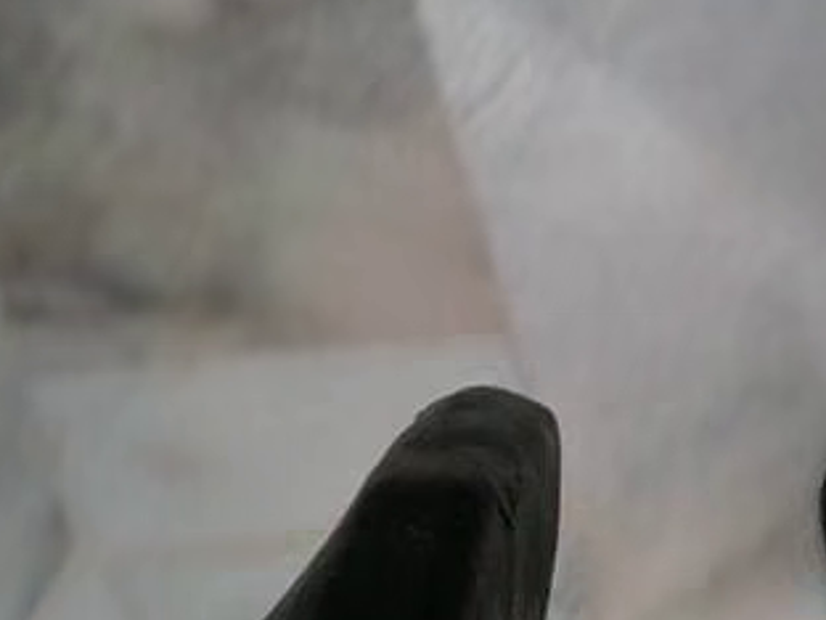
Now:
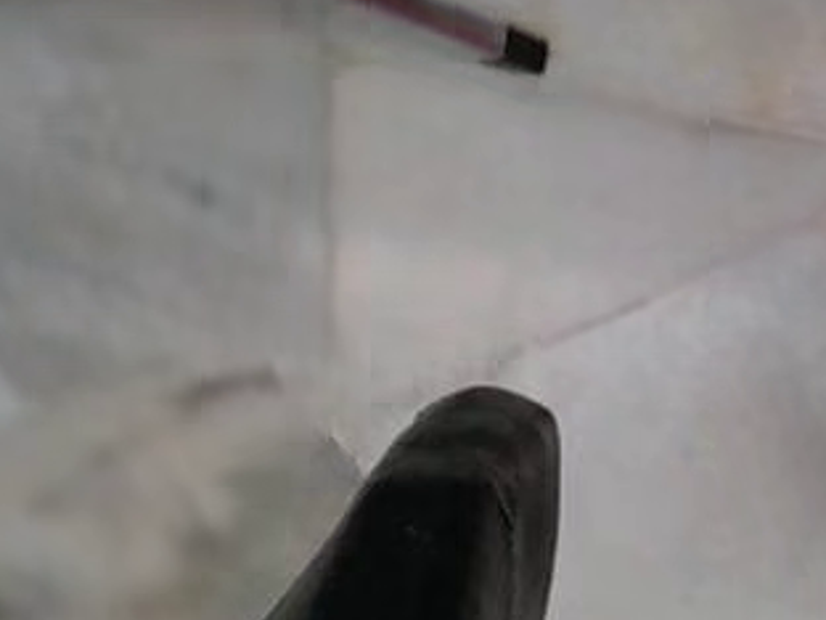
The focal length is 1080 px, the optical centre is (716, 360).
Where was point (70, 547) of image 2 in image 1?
out of view
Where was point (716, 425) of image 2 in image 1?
[776, 104]
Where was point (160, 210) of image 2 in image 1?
out of view
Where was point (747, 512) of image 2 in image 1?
[768, 199]
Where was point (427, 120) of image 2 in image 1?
out of view
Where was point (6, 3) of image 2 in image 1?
out of view
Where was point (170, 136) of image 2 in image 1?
out of view
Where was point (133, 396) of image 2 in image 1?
out of view
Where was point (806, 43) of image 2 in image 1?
out of view
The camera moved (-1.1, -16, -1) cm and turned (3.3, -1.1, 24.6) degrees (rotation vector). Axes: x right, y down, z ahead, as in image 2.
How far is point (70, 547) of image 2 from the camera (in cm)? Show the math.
In image 1: out of view, so can't triangulate
Depth ~ 68.4 cm
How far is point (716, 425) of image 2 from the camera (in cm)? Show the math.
In image 1: (776, 104)
Lens distortion: small
With the camera's turn undone = (776, 104) rotated by (-3.3, 1.1, -24.6) degrees = (698, 161)
Shift in y = 161 - 425 = -264 px
Pixels from centre = 161 - 360 = -199 px
Depth = (focal length * move down - pixels from centre * move ahead) / shift = (1080 * (-16) - (-199) * (-1)) / (-264) = (-17280 - 199) / (-264) = -17479 / (-264) = 66.2 cm
